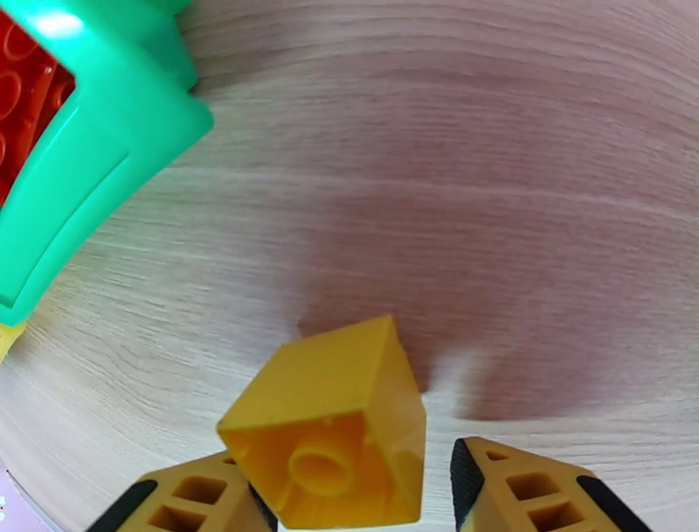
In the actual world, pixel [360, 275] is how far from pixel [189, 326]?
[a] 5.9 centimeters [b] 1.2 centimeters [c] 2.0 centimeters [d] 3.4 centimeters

[a] 5.9 centimeters

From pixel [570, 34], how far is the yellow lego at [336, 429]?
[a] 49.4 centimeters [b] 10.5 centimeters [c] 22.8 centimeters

[b] 10.5 centimeters

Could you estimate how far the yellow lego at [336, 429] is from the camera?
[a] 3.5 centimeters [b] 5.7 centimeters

[b] 5.7 centimeters

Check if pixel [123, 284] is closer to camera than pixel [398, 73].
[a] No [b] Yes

[a] No

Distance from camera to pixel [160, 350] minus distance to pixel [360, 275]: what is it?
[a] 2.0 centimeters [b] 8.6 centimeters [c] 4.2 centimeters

[a] 2.0 centimeters

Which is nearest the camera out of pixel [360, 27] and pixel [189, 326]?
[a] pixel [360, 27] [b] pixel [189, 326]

[a] pixel [360, 27]

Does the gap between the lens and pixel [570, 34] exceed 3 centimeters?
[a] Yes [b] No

[a] Yes

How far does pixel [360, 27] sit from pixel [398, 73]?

1.7 centimeters.

